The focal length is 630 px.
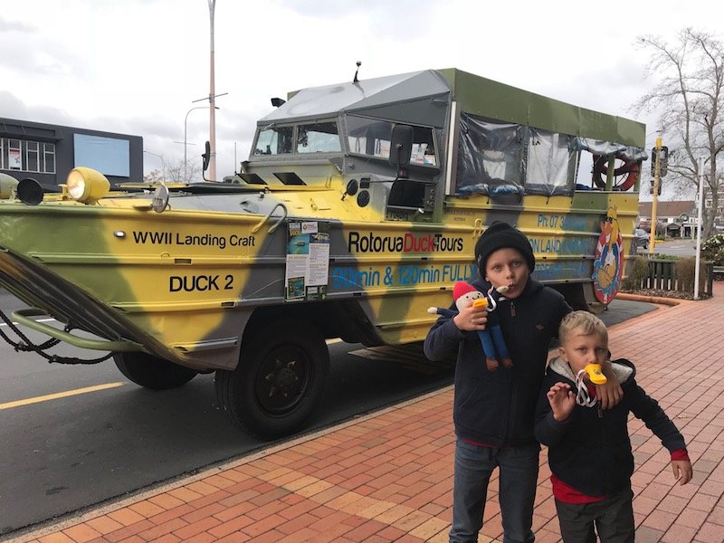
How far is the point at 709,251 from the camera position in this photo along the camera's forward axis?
57.0 ft

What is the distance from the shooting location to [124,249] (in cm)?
345

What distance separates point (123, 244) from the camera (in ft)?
11.3

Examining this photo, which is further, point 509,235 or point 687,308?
point 687,308

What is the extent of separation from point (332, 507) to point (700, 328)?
7.55 m

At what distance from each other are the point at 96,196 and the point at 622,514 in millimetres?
2948

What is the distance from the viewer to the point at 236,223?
3.90 metres

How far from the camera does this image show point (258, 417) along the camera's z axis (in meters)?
4.29

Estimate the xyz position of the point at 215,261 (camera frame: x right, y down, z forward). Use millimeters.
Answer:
(-890, -63, 3814)

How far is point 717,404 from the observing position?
510cm

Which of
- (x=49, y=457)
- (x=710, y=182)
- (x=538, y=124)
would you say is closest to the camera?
(x=49, y=457)

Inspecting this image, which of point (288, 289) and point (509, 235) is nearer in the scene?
point (509, 235)

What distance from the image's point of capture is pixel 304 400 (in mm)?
4605

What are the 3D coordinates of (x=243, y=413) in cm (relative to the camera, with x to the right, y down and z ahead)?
(-80, 95, 422)

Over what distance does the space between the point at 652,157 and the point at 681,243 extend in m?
39.3

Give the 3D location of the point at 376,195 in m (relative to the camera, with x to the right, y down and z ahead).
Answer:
(0.12, -0.61, 4.97)

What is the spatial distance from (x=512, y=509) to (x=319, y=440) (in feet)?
7.13

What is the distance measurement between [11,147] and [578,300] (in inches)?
1335

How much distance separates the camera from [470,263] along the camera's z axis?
5855 mm

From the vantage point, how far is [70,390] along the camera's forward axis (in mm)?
5684

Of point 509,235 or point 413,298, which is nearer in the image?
point 509,235

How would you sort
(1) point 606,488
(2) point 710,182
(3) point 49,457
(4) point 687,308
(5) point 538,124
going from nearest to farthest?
(1) point 606,488
(3) point 49,457
(5) point 538,124
(4) point 687,308
(2) point 710,182

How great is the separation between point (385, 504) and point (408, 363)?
352 centimetres
